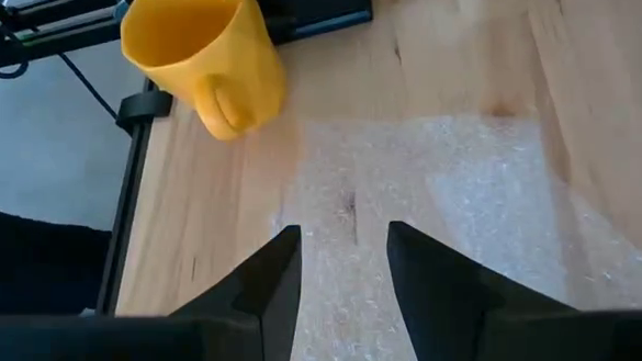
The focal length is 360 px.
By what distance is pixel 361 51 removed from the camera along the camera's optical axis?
0.29 metres

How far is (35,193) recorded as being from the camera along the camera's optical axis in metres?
1.46

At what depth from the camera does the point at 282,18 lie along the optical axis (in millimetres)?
303

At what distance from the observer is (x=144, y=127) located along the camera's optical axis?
0.33 meters

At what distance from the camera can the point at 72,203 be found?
1.38 metres

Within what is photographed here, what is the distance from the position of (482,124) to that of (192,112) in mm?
239

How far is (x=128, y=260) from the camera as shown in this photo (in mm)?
279

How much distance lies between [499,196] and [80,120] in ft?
5.89

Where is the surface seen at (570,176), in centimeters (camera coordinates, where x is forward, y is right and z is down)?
(21.8, 15.1, -0.3)

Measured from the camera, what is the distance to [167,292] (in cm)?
26.0

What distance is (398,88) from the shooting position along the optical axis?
0.27 m

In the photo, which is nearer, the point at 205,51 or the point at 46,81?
the point at 205,51

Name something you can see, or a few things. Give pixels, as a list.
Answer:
- mug [199,51]

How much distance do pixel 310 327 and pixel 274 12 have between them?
0.816 ft

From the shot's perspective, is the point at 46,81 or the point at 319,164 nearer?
the point at 319,164

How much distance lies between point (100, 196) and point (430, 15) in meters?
1.44

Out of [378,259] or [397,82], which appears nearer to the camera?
[378,259]

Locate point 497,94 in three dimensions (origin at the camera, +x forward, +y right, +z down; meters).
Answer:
(0.249, 0.122, -0.059)
